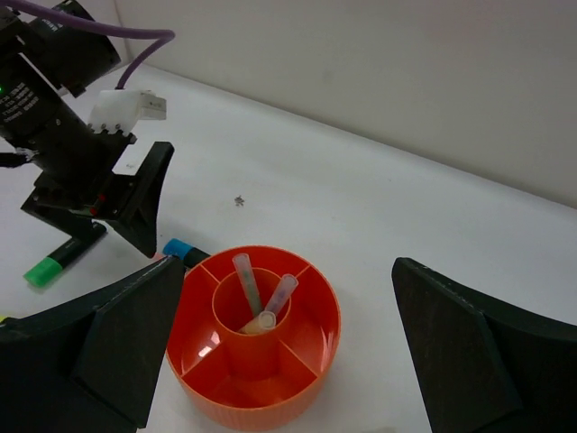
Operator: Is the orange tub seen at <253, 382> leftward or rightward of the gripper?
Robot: Left.
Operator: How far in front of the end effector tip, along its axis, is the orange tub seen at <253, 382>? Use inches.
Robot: 0.6 in.
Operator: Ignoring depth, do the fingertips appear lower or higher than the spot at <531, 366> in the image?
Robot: Higher.
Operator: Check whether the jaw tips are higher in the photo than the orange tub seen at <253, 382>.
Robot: Yes.
